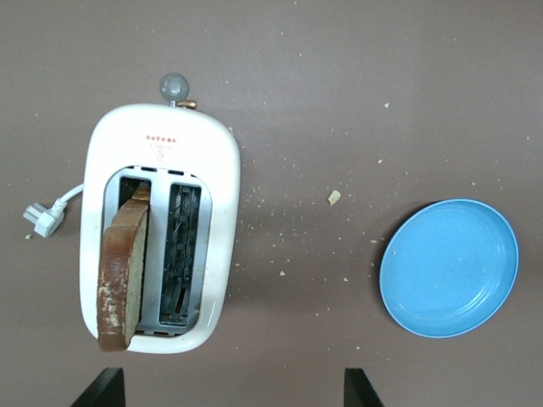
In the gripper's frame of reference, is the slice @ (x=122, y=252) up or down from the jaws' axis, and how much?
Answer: up by 4.3 cm
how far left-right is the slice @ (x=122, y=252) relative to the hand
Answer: left by 8.1 cm
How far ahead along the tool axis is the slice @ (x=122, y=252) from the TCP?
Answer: around 8.8 cm
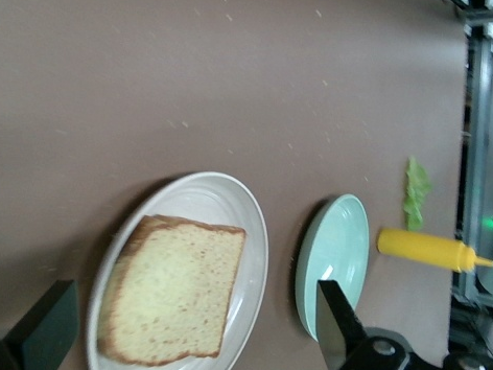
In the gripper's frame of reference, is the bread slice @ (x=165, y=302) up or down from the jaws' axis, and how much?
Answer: down by 8.4 cm
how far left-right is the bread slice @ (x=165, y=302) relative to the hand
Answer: left by 3.6 cm
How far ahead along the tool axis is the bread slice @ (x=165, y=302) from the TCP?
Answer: around 14.9 cm
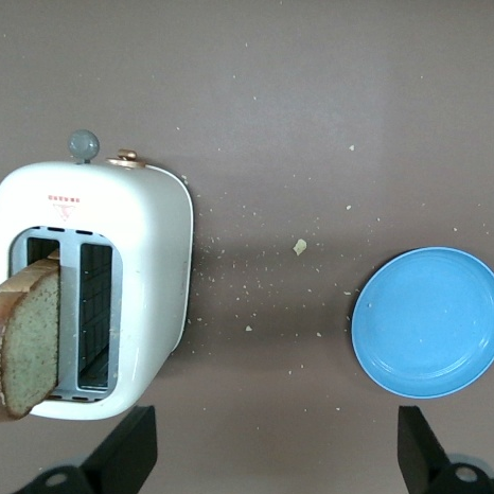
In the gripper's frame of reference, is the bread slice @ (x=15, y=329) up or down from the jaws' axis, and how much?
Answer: up by 0.4 cm
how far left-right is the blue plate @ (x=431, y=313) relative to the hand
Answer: right by 17.4 cm
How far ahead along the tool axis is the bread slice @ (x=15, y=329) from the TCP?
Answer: around 11.5 cm
